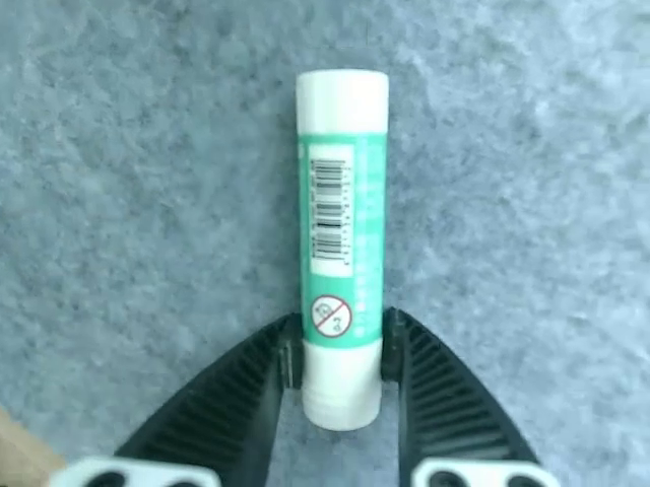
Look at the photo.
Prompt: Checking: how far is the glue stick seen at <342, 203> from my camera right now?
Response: Roughly 96 mm

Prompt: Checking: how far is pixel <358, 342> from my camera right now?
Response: Roughly 105 mm

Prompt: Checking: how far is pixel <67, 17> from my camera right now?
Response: Roughly 106 mm

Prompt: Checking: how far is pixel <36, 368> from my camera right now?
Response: Roughly 128 mm

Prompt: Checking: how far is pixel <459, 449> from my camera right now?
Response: Roughly 82 mm

